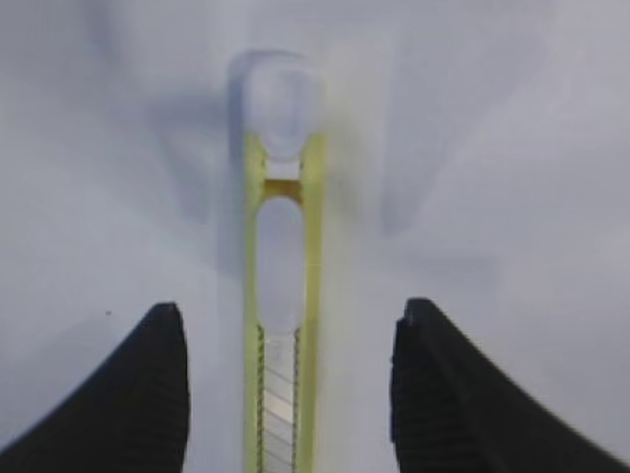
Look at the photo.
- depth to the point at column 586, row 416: 15.7cm
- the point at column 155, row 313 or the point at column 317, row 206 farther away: the point at column 317, row 206
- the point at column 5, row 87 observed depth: 13.4cm
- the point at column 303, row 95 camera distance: 12.2cm
